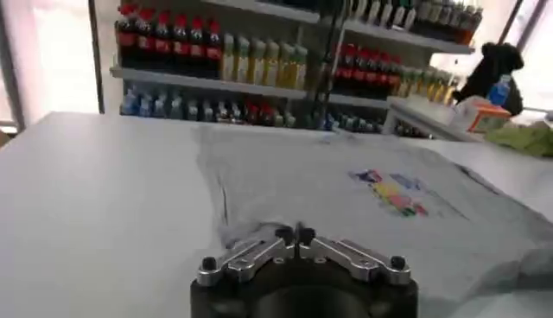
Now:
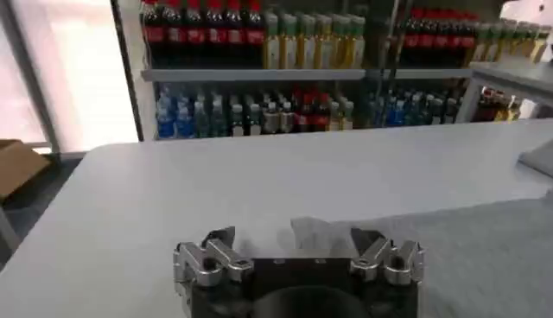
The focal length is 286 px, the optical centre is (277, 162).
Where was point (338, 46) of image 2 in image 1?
[284, 69]
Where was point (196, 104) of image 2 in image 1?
[157, 102]
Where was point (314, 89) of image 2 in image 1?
[264, 103]
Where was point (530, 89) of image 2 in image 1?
[422, 121]
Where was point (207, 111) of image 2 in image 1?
[166, 109]
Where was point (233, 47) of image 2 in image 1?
[194, 58]
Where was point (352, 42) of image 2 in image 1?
[296, 68]
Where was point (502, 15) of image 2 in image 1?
[431, 64]
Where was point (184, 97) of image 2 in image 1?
[148, 95]
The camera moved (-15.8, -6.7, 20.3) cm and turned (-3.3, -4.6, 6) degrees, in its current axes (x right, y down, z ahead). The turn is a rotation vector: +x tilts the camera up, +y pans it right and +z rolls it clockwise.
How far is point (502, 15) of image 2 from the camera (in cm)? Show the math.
Match in image 1: (431, 64)
Lens distortion: small
Corrected for the turn = (431, 64) rotated by (3.3, 4.6, -6) degrees = (453, 22)
Shift in x = 453 - 502 = -49 px
Pixels from centre = 453 - 277 = 176 px
Depth = (focal length · move right - pixels from centre · move ahead) / shift = (286 · (-15.8) - 176 · 20.3) / (-49) = (-4518.8 - 3572.8) / (-49) = -8091.6 / (-49) = 165.1 cm
